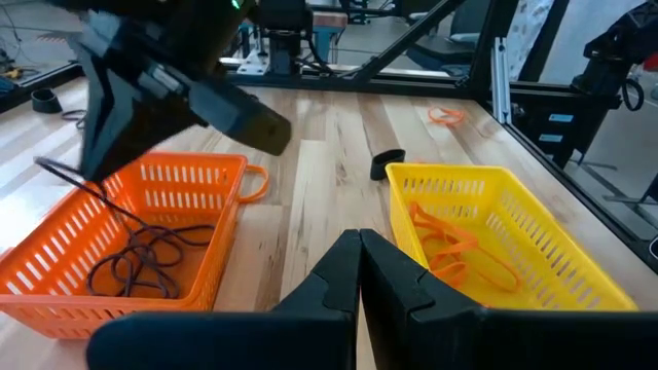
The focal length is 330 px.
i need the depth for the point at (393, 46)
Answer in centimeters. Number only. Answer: 57.3
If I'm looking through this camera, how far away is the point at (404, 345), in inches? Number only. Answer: 2.4
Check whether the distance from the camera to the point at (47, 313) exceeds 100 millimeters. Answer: yes
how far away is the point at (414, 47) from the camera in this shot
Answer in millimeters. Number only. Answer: 2587
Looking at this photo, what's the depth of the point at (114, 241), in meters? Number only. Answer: 0.262
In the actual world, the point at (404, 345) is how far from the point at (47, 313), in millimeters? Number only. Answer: 195
